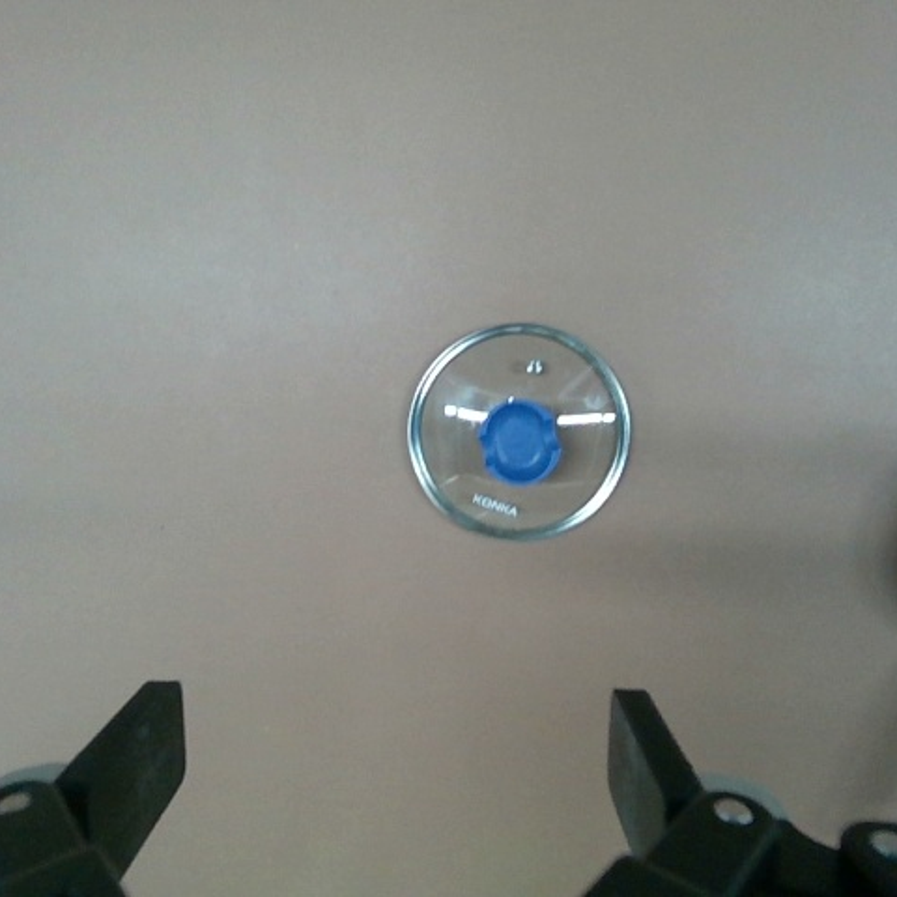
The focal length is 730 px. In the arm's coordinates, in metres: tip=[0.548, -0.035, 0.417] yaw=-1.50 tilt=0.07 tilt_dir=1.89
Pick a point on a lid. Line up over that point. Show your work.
Lid: pixel (518, 419)
Where the gripper would land: (465, 479)
Error right in the image ≈ 0.041 m
Error up in the image ≈ 0.050 m
Image right, in the arm's axes = (cos(yaw), sin(yaw)) = (cos(-1.50), sin(-1.50)) = (0.071, -0.997)
Image up, in the arm's axes = (-sin(yaw), cos(yaw)) = (0.997, 0.071)
Move = error right * image right + error up * image up = 0.041 * (0.071, -0.997) + 0.050 * (0.997, 0.071) = (0.053, -0.037) m
Goal = tip + move = (0.548, -0.035) + (0.053, -0.037) = (0.601, -0.072) m
Distance to move = sqrt(0.053^2 + (-0.037)^2) = 0.065 m
Lined up to begin with (within 0.02 m)? 0.065 >= 0.02, so no
